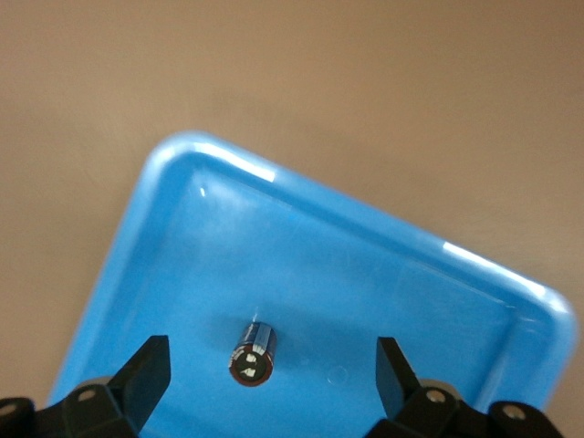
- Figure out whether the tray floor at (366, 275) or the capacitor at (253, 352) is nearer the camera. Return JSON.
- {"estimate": "capacitor"}
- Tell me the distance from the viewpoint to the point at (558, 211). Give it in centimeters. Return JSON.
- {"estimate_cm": 27}
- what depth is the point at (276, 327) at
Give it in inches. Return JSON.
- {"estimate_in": 11}
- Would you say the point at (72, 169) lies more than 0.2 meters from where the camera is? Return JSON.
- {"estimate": true}
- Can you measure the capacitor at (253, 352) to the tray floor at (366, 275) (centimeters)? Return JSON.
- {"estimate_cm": 10}
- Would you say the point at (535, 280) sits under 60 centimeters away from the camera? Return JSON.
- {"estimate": true}
